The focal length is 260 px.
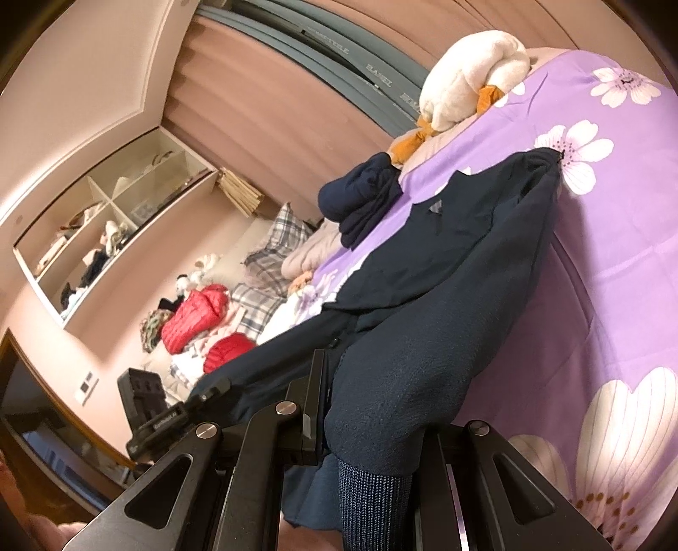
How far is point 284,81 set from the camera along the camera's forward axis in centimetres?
119.5

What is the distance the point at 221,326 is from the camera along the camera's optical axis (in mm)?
1137

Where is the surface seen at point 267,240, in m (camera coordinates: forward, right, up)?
(1.538, -0.431, 0.310)

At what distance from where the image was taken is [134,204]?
140.6 centimetres

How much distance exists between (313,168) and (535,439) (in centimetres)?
182.9

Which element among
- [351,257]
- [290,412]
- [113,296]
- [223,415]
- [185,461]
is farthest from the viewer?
[113,296]

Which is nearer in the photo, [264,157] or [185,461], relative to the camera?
[185,461]

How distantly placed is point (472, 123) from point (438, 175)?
7.96 inches

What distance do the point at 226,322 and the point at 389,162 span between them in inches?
38.94

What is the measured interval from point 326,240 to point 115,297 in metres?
1.477

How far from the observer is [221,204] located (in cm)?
195.5

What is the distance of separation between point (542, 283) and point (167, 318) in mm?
1645

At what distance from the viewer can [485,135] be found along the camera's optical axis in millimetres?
533

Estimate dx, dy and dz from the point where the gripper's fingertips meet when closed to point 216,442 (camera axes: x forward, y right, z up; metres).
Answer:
(-0.069, -0.036, -0.007)

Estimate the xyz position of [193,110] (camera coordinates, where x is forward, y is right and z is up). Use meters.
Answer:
(1.467, -1.144, 1.433)

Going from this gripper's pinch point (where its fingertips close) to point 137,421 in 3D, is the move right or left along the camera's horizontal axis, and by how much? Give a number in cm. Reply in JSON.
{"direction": "left", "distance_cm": 23.9}

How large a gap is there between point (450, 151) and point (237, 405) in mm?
779

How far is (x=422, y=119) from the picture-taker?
856 millimetres

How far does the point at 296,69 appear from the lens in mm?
1112

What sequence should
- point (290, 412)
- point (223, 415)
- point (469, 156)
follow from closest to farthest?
point (290, 412) → point (223, 415) → point (469, 156)

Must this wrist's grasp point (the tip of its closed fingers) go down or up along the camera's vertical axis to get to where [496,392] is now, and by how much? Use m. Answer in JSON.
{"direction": "down", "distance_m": 0.050}

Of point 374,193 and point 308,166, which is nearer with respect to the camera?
point 374,193

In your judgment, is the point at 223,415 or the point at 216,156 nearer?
the point at 223,415

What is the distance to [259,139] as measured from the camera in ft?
5.170

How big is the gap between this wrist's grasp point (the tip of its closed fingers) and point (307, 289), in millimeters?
916

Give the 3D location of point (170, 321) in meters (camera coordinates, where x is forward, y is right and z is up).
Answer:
(1.161, -0.876, -0.155)

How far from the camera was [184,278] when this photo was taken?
5.191ft
